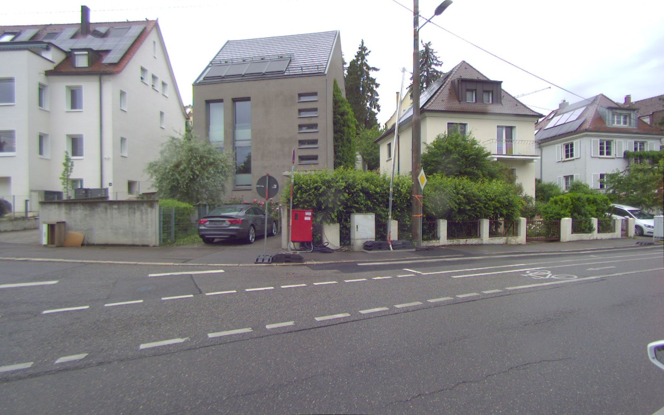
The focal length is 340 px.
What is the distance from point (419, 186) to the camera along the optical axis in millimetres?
12575

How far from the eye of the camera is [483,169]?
60.1ft

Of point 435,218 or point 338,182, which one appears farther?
point 435,218

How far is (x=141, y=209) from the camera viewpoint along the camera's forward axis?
11553 millimetres

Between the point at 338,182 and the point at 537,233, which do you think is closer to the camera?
the point at 338,182

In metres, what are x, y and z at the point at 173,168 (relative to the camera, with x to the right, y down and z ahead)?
(-6.99, -1.73, 14.75)

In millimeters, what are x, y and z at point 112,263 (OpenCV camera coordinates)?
(-5249, 1217, 8055)

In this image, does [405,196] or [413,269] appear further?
[405,196]

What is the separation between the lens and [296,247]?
11.0m

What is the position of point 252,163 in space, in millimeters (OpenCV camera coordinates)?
(-4563, -2487, 18979)

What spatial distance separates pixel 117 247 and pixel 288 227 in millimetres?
5412

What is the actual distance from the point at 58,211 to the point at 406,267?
11.9m

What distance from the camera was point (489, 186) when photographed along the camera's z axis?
50.1ft

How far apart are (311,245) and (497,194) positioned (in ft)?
29.4

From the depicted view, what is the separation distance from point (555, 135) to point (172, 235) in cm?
3554

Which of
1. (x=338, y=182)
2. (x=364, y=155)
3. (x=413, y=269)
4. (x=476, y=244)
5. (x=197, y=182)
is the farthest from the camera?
(x=364, y=155)

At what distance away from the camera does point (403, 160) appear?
2730 centimetres

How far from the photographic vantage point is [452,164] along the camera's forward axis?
18221mm

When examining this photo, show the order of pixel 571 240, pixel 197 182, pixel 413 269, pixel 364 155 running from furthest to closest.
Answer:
1. pixel 364 155
2. pixel 571 240
3. pixel 197 182
4. pixel 413 269

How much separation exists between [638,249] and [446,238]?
7.83 m

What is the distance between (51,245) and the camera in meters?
11.0

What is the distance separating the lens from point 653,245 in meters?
15.2

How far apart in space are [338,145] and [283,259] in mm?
13128
